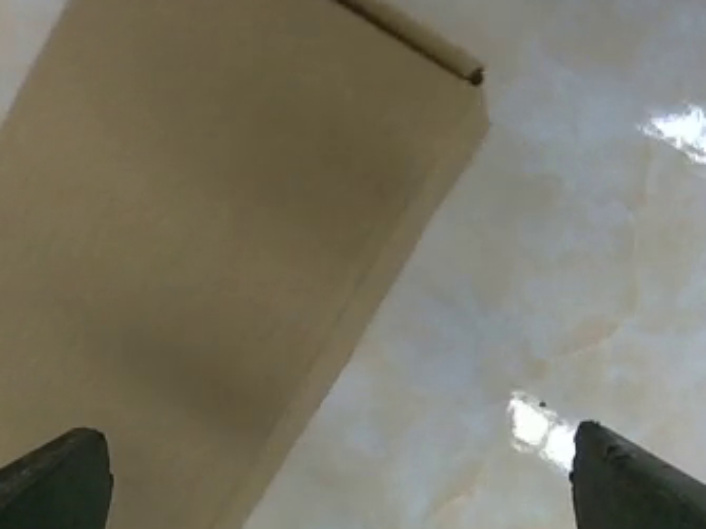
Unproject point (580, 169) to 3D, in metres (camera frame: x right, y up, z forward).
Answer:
(0.065, 0.027, 0.239)

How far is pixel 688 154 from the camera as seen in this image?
0.238 metres

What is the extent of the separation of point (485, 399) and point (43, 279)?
0.128 metres

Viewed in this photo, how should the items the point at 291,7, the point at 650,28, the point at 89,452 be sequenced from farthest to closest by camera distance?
1. the point at 650,28
2. the point at 291,7
3. the point at 89,452

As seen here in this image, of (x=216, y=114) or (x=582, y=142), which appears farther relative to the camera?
(x=582, y=142)

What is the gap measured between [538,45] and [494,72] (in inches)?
0.56

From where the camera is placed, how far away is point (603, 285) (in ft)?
0.786

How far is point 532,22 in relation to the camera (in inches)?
9.37

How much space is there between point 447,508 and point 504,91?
4.83 inches

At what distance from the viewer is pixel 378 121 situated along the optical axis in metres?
0.190

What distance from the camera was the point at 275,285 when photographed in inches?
7.57

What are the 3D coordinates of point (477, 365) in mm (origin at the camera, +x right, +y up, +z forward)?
(36, -30, 242)

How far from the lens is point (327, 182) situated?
0.625ft

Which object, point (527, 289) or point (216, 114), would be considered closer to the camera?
point (216, 114)

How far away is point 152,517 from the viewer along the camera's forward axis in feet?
0.638

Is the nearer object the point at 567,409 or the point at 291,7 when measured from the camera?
the point at 291,7

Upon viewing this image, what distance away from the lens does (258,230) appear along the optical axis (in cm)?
19.1

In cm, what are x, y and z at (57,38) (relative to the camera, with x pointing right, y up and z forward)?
(-6.7, 5.1, 19.0)

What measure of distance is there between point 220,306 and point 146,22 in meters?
0.066

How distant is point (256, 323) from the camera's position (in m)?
0.193

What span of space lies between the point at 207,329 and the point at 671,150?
140 millimetres

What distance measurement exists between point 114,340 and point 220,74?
0.066 m

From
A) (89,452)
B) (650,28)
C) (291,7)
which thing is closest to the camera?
(89,452)
